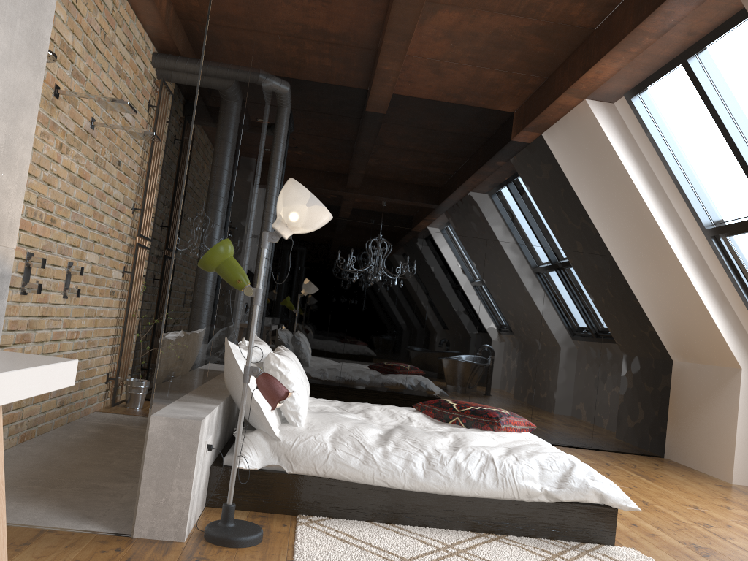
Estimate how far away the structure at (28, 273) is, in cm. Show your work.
Edge pixels: (32, 252), (25, 295)
Real span ≈ 24.6 cm
Span in pixels = √((32 - 25)² + (295 - 252)²) = 44 px
Focal length ≈ 650 px
Distance = focal length · real span / span in pixels = 650 · 24.6 / 44 = 363.4 cm
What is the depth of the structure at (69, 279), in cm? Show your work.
Edge pixels: (71, 261), (65, 298)
Real span ≈ 25.3 cm
Span in pixels = √((71 - 65)² + (298 - 261)²) = 37 px
Distance = focal length · real span / span in pixels = 650 · 25.3 / 37 = 444.5 cm
